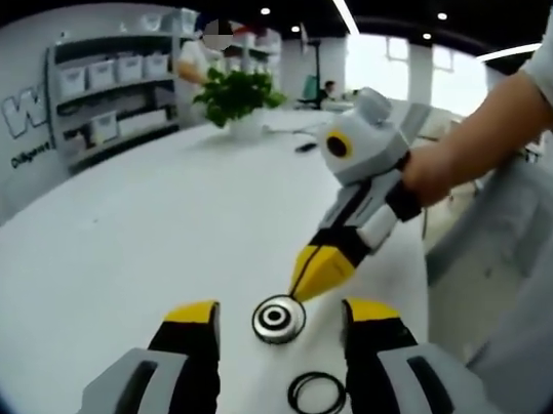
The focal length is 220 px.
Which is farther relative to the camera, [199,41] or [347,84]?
[347,84]

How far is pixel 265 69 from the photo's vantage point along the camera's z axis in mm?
3618

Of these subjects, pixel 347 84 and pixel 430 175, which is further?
pixel 347 84

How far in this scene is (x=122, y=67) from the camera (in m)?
1.356

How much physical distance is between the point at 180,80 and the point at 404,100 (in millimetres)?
4538

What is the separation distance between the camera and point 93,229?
12.99 inches

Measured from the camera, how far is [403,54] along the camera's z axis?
11.244 ft

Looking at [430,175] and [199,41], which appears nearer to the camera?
[430,175]

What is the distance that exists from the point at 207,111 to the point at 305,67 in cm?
458.7

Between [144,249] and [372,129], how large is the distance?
13.39 inches

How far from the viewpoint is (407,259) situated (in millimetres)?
256

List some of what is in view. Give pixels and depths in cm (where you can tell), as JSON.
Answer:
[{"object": "loose ring", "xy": [316, 395]}, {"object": "wheel", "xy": [279, 318], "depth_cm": 18.2}]

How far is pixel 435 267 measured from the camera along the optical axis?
25.4 cm

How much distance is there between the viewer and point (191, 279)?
0.245 m

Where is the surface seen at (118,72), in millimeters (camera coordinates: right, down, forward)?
(-1500, -1261, 1354)

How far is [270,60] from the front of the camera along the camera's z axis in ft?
12.251

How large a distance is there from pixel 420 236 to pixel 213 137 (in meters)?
0.892

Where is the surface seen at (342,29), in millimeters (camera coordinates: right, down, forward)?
(1557, -4206, 3718)
